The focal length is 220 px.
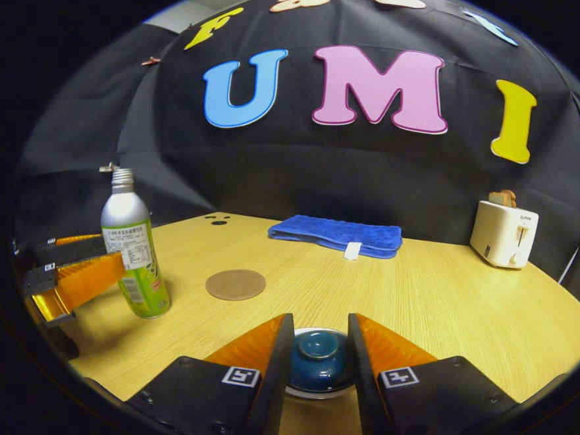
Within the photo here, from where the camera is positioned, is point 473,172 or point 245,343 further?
point 473,172

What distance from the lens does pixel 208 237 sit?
1.983 feet

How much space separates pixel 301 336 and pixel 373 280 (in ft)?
0.949

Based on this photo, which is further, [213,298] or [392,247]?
[392,247]

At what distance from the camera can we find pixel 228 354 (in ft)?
0.274

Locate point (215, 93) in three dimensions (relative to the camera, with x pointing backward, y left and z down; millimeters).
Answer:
(-598, 285, -497)

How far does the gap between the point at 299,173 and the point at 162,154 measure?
0.637m

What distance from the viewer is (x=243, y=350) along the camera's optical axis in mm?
89

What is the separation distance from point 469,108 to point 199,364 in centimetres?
74.7

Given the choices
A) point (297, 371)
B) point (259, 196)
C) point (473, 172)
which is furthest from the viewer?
point (259, 196)

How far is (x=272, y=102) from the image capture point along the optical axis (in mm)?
570

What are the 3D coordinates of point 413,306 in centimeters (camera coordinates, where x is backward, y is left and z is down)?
(-25.4, -18.4, 15.5)

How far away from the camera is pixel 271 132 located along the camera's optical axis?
626 mm

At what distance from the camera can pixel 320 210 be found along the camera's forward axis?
69.5 centimetres

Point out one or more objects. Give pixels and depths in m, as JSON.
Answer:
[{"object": "teacup lid", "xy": [318, 352], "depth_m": 0.100}, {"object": "coaster", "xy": [234, 284], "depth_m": 0.329}]

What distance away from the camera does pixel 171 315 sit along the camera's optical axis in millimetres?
221

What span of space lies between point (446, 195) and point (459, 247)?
0.208 metres

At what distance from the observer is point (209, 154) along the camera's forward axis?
73.9cm
